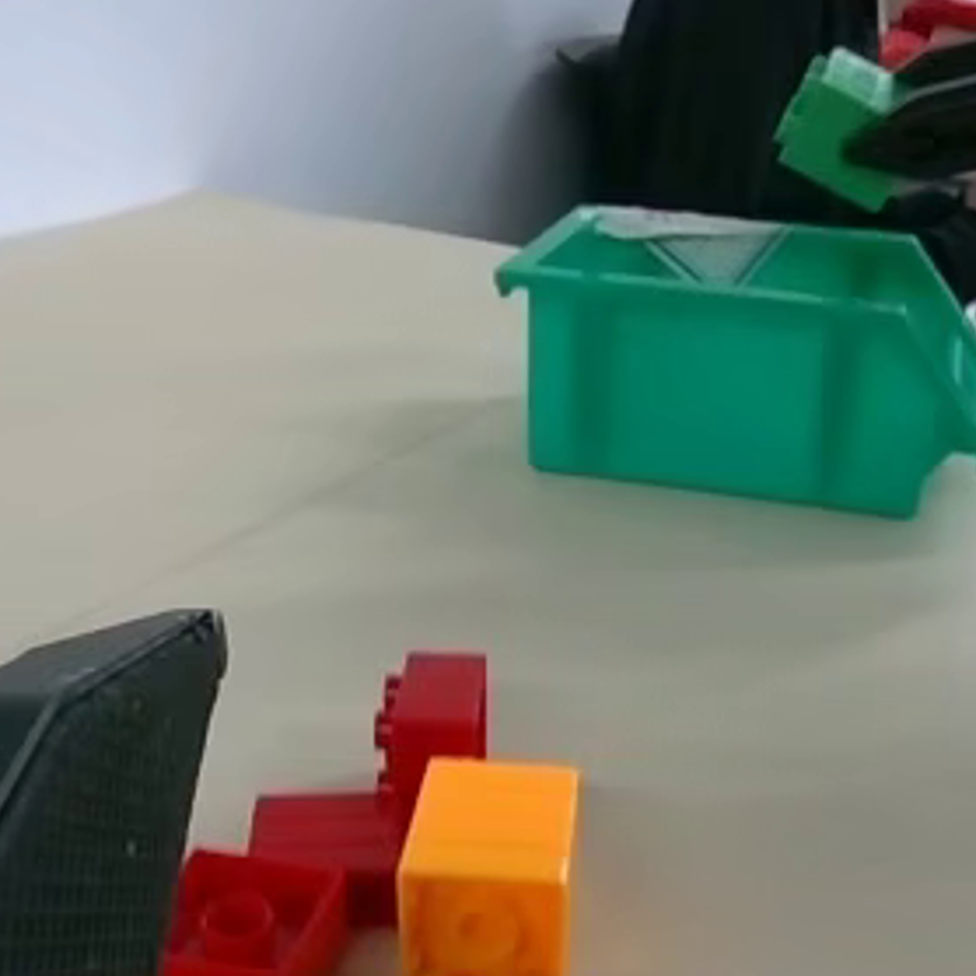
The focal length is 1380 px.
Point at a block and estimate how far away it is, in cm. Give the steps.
Location: (841, 113)
Opposite edges: (825, 189), (888, 76)
Size in the image = √((888 − 825)² + (189 − 76)²) = 129 px
Physical size ≈ 4.2 cm
Depth = focal length × physical size / size in the image = 1380 × 4.2 / 129 = 44.9 cm
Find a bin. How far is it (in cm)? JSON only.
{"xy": [736, 376], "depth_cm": 44.7}
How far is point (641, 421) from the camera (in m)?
0.467
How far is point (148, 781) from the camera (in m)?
0.085
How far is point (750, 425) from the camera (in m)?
0.456
